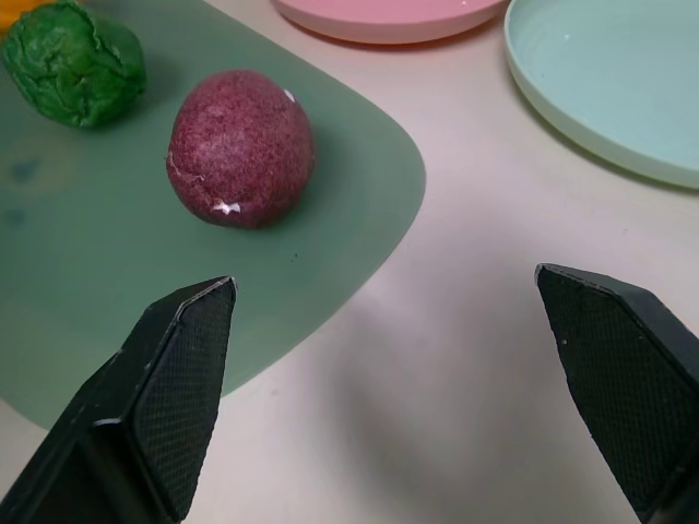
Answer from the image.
1. From the camera, how far is pixel (x=380, y=262)?
a. 7.2 in
b. 3.3 in
a
2. Find which of pixel (x=453, y=348) and pixel (x=259, y=235) lies farther from the camera.
a. pixel (x=453, y=348)
b. pixel (x=259, y=235)
b
3. I need to know which is nearer the camera, pixel (x=606, y=378) or pixel (x=352, y=509).
a. pixel (x=606, y=378)
b. pixel (x=352, y=509)
a
4. Guess how far pixel (x=464, y=270) is from the lens.
a. 14.8 in
b. 7.0 in
b
5. Kindly provide the distance between pixel (x=230, y=301) and pixel (x=453, y=348).
a. 1.7 in
b. 3.7 in
c. 2.5 in
b
6. From the camera, how far is pixel (x=230, y=301)?
a. 3.8 in
b. 1.6 in
c. 6.0 in
d. 2.4 in
a
